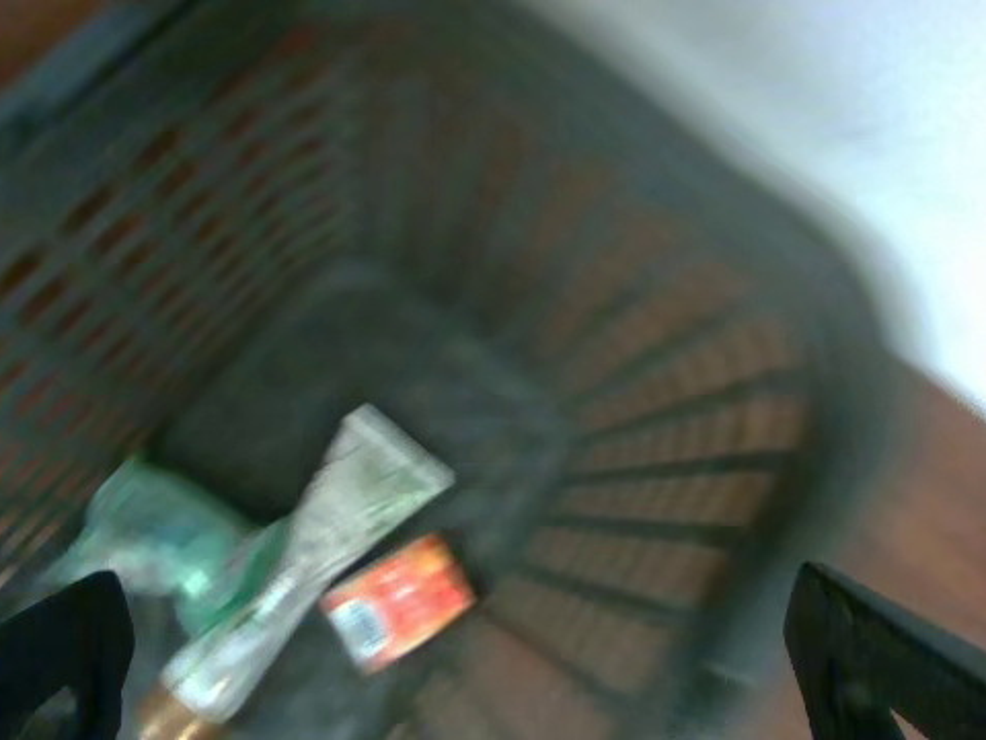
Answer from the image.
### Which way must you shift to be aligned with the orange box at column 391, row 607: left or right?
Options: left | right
left

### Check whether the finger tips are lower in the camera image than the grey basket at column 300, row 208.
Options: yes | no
yes

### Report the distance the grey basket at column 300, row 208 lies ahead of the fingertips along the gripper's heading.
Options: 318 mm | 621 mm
318 mm

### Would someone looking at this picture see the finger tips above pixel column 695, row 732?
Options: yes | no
yes

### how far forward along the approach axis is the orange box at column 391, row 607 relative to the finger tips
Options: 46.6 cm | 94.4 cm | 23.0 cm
23.0 cm

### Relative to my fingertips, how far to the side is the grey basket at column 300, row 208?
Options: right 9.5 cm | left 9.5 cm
left 9.5 cm

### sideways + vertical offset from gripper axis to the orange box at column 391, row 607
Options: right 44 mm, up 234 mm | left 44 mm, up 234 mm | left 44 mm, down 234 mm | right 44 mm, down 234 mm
left 44 mm, down 234 mm

